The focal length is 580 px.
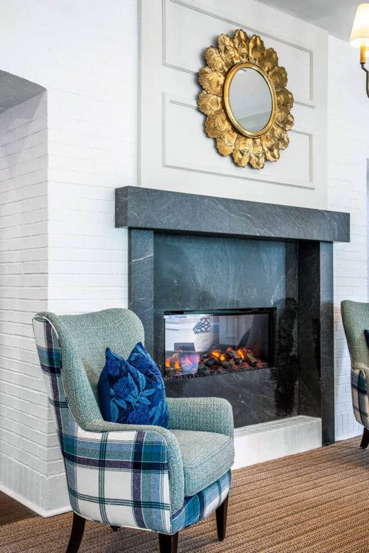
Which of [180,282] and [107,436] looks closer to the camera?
[107,436]

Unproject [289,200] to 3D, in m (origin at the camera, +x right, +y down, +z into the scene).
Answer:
(0.70, -0.51, 3.92)

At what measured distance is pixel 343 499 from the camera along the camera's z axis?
2.98 metres

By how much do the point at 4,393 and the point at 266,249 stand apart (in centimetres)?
191

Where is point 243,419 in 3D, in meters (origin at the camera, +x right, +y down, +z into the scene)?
(0.39, 0.94, 3.82)

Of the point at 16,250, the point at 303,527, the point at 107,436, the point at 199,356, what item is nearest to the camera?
the point at 107,436

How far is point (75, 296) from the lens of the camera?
294cm

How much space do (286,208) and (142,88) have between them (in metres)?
1.20

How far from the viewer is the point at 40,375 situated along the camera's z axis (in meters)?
2.89

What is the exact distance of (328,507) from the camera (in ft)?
9.41

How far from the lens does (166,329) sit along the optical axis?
3496 millimetres

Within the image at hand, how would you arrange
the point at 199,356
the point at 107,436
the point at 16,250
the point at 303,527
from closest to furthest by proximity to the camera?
1. the point at 107,436
2. the point at 303,527
3. the point at 16,250
4. the point at 199,356

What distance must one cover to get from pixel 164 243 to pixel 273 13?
1746mm

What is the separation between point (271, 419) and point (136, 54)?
2487mm

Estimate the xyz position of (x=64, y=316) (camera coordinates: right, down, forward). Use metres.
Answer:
(-0.51, 0.17, 2.49)

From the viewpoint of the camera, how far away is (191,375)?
11.8 feet

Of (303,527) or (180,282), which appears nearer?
(303,527)

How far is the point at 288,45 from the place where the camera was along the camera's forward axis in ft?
12.9

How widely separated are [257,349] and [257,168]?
1.22 metres

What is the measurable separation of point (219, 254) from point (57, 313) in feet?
4.01

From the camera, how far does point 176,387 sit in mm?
3480

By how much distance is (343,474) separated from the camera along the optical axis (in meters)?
3.38

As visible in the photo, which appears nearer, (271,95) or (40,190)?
(40,190)
